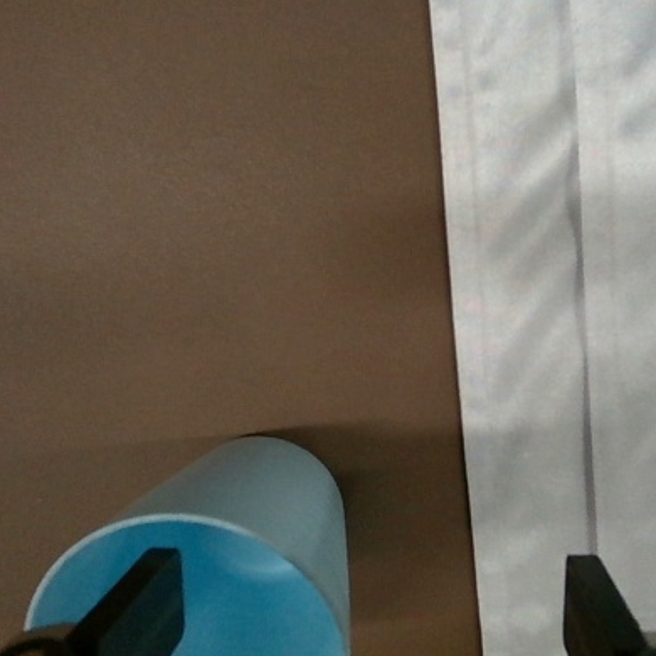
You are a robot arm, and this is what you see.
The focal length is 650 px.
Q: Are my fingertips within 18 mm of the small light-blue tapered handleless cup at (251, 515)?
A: no
